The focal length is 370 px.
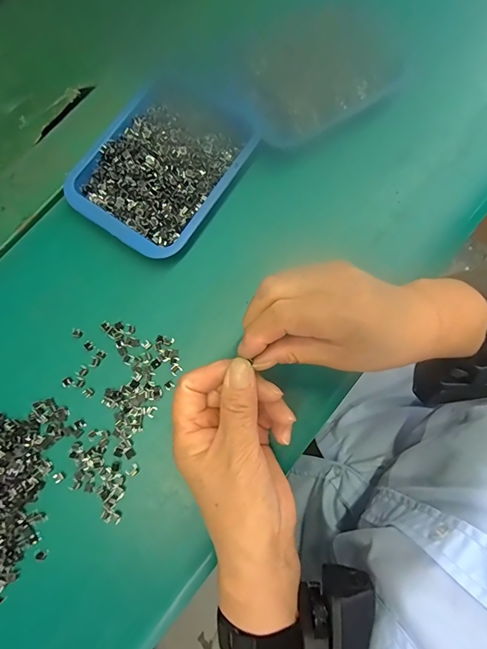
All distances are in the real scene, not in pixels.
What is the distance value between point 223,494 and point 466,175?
330 mm

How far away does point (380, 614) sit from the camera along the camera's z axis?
22.2 cm

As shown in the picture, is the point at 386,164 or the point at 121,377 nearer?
the point at 121,377

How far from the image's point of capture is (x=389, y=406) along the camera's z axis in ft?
1.354

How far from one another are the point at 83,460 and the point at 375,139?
37.5 centimetres

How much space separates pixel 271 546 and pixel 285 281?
0.152 m

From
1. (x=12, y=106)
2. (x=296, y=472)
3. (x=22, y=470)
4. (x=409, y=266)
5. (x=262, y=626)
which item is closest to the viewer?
(x=262, y=626)

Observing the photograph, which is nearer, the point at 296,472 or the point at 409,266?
the point at 409,266

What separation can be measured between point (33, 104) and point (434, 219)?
1.272ft

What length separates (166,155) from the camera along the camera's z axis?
318mm

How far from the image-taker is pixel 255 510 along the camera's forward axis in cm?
21.0

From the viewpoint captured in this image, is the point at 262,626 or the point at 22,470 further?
the point at 22,470

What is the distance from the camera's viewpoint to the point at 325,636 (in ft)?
0.688

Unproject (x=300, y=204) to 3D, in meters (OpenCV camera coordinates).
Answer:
(0.052, -0.108, 0.339)

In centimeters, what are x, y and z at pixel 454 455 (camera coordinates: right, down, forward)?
(14.8, 9.2, 26.2)

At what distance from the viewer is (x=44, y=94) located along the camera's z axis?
0.364 m

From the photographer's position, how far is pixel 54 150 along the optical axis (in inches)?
13.67

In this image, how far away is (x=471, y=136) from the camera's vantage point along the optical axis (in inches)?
13.50

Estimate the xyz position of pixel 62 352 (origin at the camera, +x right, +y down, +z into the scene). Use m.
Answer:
(-0.149, 0.023, 0.308)

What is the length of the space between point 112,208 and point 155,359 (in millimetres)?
132

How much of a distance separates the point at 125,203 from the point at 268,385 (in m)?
0.197

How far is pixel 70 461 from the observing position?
29.3 centimetres

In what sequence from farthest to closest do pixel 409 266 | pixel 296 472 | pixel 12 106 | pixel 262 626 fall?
pixel 296 472
pixel 12 106
pixel 409 266
pixel 262 626
